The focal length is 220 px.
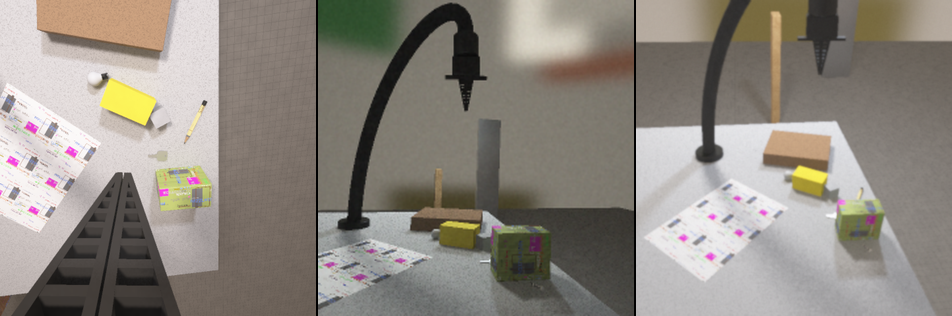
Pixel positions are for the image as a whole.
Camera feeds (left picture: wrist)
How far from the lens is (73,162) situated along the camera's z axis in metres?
0.475

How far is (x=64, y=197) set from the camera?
0.509 metres

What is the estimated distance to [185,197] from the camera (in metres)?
0.438

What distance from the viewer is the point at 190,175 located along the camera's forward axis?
46.7 cm

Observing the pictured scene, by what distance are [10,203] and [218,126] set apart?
506mm

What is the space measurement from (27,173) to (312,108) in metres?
1.483

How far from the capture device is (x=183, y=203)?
44.3 cm

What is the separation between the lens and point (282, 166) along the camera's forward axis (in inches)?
57.72

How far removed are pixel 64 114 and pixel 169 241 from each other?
0.412 metres

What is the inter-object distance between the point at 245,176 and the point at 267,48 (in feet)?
2.421

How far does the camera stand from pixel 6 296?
1.268 metres

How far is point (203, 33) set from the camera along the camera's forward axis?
40.6 cm

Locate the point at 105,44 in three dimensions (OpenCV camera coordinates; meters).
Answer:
(-0.095, -0.206, 0.394)

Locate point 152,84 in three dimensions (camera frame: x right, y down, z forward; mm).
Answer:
(-11, -144, 430)

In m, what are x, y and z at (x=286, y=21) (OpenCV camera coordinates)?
(0.628, -0.671, 1.139)

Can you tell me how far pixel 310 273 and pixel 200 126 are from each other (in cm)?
206.9

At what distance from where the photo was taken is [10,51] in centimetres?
38.0

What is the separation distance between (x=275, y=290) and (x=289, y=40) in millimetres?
1899
